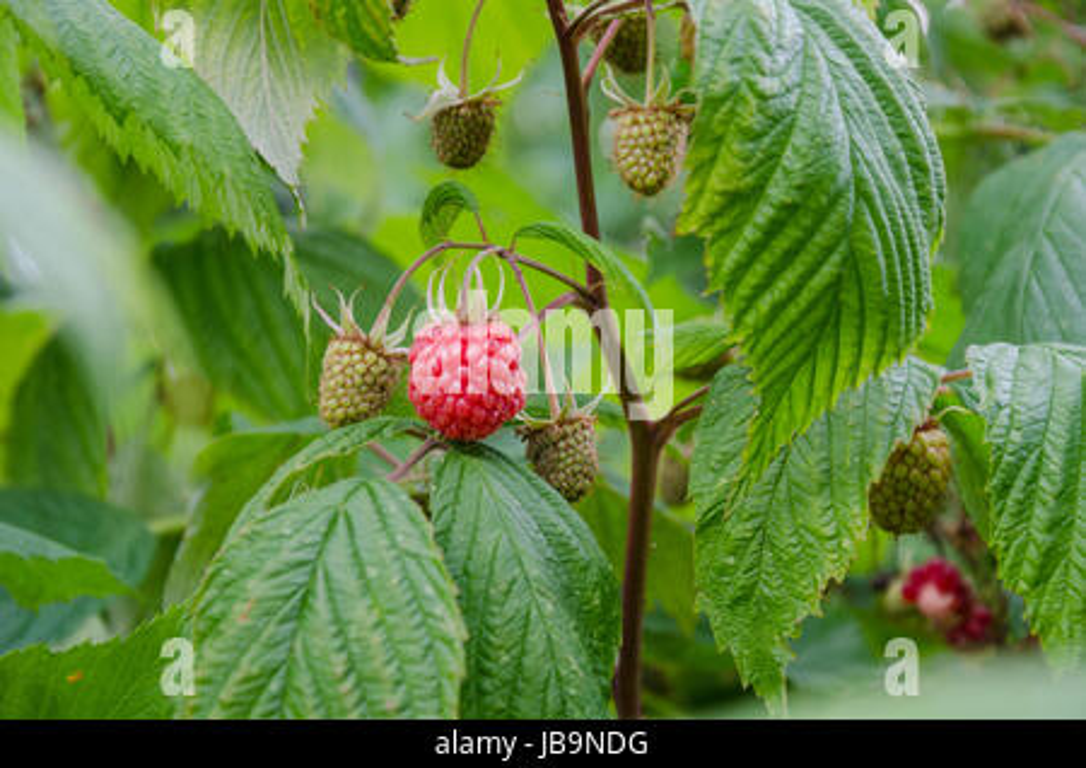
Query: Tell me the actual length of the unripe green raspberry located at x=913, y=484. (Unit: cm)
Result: 1.9
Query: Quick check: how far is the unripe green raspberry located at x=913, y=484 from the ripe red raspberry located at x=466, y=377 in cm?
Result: 8.2
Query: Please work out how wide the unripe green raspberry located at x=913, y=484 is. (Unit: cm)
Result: 1.1
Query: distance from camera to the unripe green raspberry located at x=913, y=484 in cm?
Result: 30.3
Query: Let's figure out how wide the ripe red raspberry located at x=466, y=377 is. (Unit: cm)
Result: 1.9
